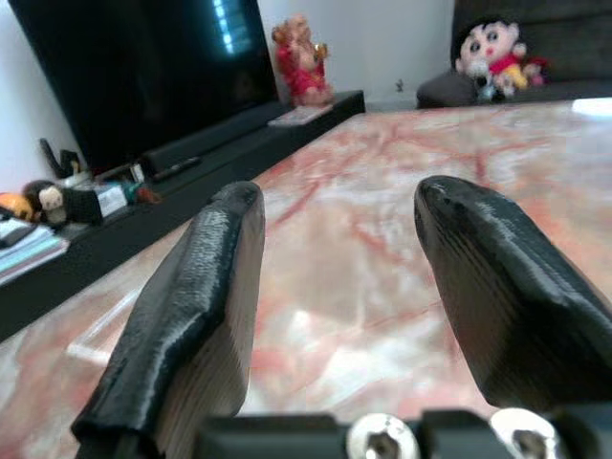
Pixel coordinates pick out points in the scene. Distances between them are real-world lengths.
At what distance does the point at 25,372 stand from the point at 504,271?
41.3cm

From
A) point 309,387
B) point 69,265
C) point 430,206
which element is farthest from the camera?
point 69,265

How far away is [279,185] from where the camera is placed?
2.016 ft

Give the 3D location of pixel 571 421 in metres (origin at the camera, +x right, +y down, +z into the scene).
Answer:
(0.038, 0.027, 0.054)

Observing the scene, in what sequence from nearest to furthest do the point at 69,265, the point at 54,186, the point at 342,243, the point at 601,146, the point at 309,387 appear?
the point at 309,387 < the point at 342,243 < the point at 601,146 < the point at 69,265 < the point at 54,186

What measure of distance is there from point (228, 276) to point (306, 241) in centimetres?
38.0

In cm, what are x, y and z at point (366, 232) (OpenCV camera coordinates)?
(7.2, 0.9, 43.0)

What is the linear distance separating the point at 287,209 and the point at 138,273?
0.661ft

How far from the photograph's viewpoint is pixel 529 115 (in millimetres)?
674

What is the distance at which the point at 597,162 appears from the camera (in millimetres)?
468

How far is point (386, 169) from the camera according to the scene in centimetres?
58.4

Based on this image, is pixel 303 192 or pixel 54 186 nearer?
pixel 303 192

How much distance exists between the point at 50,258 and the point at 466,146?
95.2cm

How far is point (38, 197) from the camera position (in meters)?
1.196

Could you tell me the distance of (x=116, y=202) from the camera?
3.666 ft

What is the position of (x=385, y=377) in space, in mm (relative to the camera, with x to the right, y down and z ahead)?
(56, 102, 258)

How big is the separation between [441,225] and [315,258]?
32.7 centimetres

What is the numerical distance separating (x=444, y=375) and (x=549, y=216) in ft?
0.760

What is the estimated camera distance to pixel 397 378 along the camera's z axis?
0.839 feet

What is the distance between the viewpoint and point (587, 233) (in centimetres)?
34.9

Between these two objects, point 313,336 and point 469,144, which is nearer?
point 313,336

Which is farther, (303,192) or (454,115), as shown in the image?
(454,115)

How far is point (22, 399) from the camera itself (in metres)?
0.315
